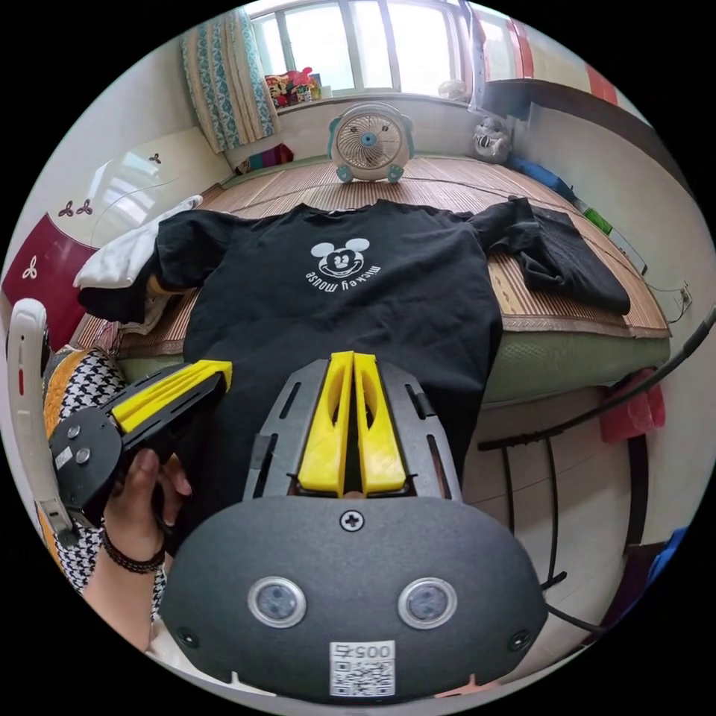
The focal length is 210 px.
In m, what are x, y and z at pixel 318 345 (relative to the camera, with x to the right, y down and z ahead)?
(-0.069, -0.027, 0.336)

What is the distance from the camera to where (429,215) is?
0.510 metres

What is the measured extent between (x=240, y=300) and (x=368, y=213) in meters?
0.435

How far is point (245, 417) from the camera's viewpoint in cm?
27.5

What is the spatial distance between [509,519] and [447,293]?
3.112 ft

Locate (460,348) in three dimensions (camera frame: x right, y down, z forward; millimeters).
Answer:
(151, -21, 297)

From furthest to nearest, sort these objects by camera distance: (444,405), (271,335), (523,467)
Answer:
(523,467) → (271,335) → (444,405)

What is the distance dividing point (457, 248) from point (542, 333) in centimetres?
25.0

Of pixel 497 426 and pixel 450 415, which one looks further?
pixel 497 426

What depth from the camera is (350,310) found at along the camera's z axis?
1.202ft

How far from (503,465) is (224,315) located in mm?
1119

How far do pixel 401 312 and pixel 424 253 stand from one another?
0.165 metres

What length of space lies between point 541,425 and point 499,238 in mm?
893

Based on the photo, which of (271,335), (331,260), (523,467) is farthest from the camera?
(523,467)

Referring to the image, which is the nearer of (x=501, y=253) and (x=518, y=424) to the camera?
(x=501, y=253)

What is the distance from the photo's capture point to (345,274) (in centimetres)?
41.1

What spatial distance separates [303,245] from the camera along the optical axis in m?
0.478

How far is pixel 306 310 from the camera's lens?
1.249ft

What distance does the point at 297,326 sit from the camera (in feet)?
1.192

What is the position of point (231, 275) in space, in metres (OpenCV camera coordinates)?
(-0.327, -0.219, 0.442)

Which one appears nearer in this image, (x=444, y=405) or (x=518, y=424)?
(x=444, y=405)

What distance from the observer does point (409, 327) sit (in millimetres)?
331

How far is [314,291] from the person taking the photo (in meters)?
0.402
